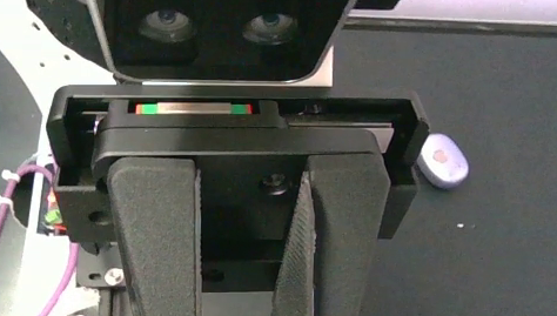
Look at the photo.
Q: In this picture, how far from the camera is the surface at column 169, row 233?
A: 10.8 centimetres.
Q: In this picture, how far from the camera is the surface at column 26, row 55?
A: 34.6 centimetres.
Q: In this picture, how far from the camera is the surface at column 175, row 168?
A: 11.2 centimetres.
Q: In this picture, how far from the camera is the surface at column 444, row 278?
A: 51.3 centimetres.
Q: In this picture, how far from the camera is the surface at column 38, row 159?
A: 49.7 centimetres.
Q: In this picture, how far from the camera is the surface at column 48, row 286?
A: 43.4 centimetres.
